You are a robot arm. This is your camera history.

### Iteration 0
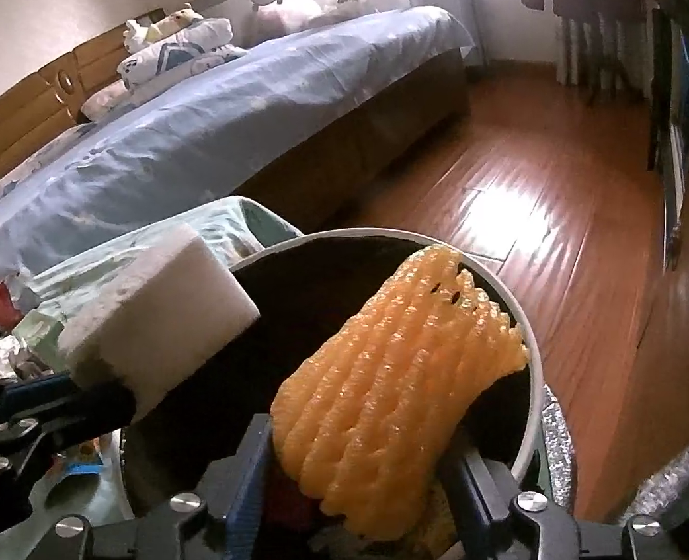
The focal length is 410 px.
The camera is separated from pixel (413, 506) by eight centimetres.

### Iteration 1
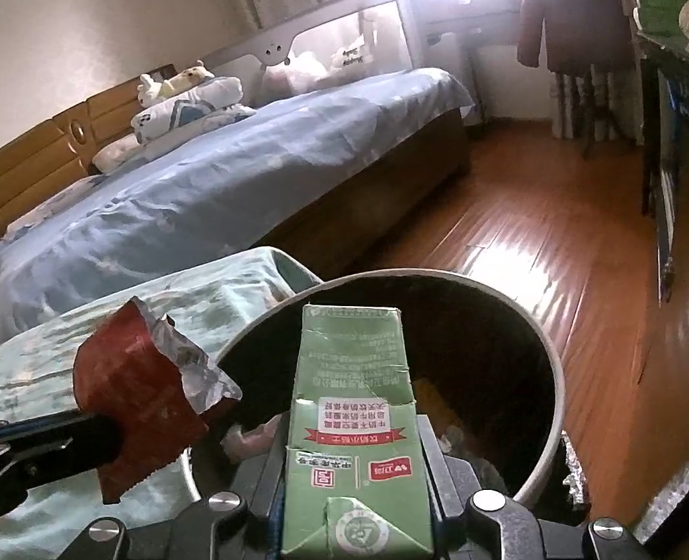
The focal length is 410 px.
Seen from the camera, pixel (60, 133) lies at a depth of two hundred centimetres.
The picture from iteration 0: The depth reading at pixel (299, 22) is one hundred eighty-three centimetres.
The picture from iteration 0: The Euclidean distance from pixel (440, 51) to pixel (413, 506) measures one hundred sixty-two centimetres.
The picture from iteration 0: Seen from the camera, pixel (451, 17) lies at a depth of one hundred thirty-six centimetres.
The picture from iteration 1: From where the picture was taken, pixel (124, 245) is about sixty-eight centimetres away.
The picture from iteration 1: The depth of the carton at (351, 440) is nine centimetres.
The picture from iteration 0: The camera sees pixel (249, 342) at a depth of twenty-four centimetres.
